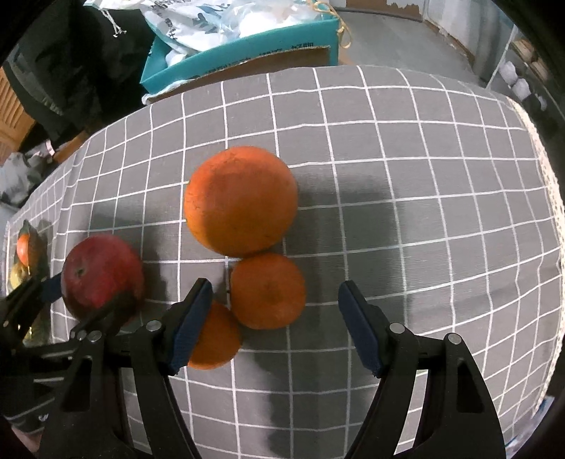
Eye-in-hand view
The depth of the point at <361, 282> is 13.1 centimetres.
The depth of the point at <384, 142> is 14.2 centimetres.
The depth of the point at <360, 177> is 14.4 centimetres.
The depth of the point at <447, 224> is 12.4 centimetres.
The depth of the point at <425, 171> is 13.4 centimetres.
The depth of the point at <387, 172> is 14.1 centimetres.
